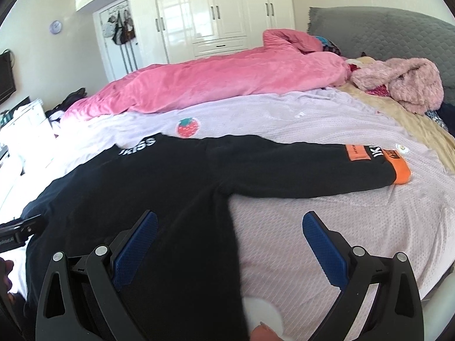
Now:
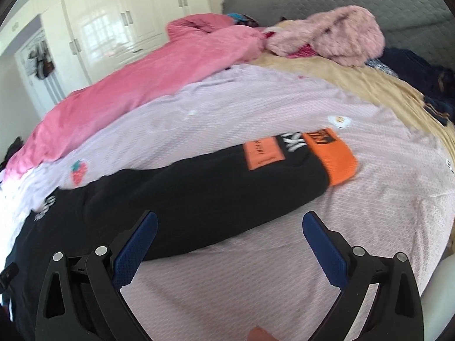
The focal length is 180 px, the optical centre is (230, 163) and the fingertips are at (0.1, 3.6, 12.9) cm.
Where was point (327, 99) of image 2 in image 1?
[396, 133]
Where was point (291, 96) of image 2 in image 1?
[373, 123]
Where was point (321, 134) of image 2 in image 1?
[392, 152]
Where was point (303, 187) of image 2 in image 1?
[381, 177]
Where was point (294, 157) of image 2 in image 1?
[375, 160]
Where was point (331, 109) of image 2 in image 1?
[398, 140]
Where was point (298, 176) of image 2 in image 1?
[379, 170]
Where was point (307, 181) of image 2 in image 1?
[383, 175]
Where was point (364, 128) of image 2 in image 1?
[416, 157]
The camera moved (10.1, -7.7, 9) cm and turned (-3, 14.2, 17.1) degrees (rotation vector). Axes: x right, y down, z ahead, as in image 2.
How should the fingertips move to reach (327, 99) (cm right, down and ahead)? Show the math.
In image 1: (396, 133)
Lens distortion: too large to triangulate
Estimated depth ≈ 26.8 cm
Right of the camera ≈ 17.1 cm
Down from the camera ≈ -11.1 cm
Offset = (right, down, depth) - fingertips = (17.1, -11.1, 26.8) - (0.1, 3.6, 12.9) = (17.0, -14.7, 13.9) cm
Between the fingers? no
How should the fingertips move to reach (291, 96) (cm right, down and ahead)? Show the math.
In image 1: (373, 123)
Lens distortion: too large to triangulate
Estimated depth ≈ 29.4 cm
Right of the camera ≈ 11.0 cm
Down from the camera ≈ -12.1 cm
Offset = (right, down, depth) - fingertips = (11.0, -12.1, 29.4) - (0.1, 3.6, 12.9) = (10.9, -15.7, 16.5) cm
Between the fingers? no
